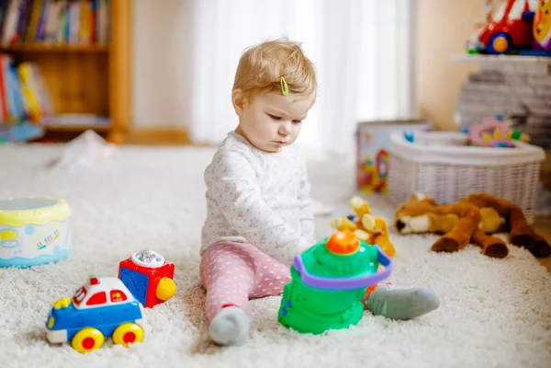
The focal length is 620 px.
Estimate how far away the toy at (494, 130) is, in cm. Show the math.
Opposite edges: (467, 134), (528, 134)
True span ≈ 18.6 cm
Span in the image = 528 − 467 = 61 px
Distance from the camera = focal length × true span ÷ span in the image = 620 × 18.6 ÷ 61 = 189.0 cm
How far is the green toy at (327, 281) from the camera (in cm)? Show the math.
Opposite edges: (355, 234), (293, 329)
True span ≈ 17.6 cm
Span in the image = √((355 − 293)² + (329 − 234)²) = 113 px
Distance from the camera = focal length × true span ÷ span in the image = 620 × 17.6 ÷ 113 = 96.6 cm
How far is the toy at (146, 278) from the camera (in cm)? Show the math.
Opposite edges: (117, 276), (174, 276)
True span ≈ 10.1 cm
Span in the image = 174 − 117 = 57 px
Distance from the camera = focal length × true span ÷ span in the image = 620 × 10.1 ÷ 57 = 109.9 cm
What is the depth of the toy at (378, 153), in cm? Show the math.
Opposite edges: (356, 127), (432, 127)
True span ≈ 26.4 cm
Span in the image = 432 − 356 = 76 px
Distance from the camera = focal length × true span ÷ span in the image = 620 × 26.4 ÷ 76 = 215.4 cm
